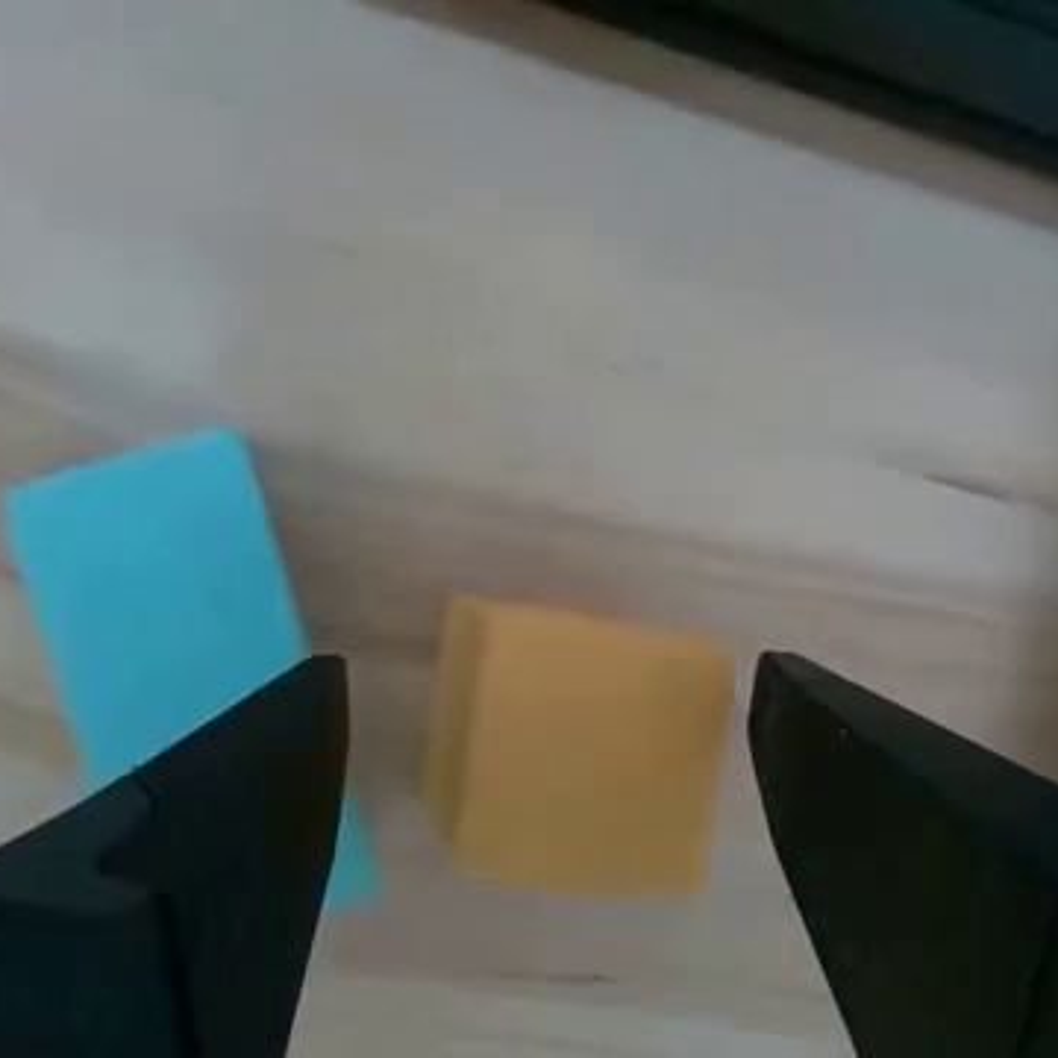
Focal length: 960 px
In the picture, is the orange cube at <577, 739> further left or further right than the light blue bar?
right
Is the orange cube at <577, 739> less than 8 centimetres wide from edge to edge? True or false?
true
